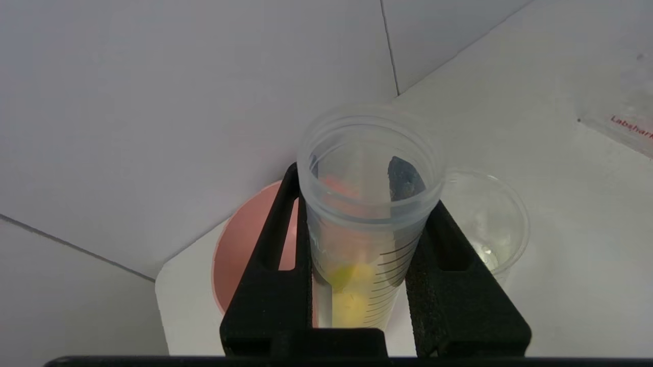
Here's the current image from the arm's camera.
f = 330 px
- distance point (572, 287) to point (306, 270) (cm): 28.9
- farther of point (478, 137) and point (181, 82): point (478, 137)
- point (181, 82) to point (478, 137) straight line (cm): 31.1
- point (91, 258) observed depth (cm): 34.9
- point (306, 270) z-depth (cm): 7.9
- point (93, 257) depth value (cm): 35.1
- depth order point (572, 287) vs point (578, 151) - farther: point (578, 151)
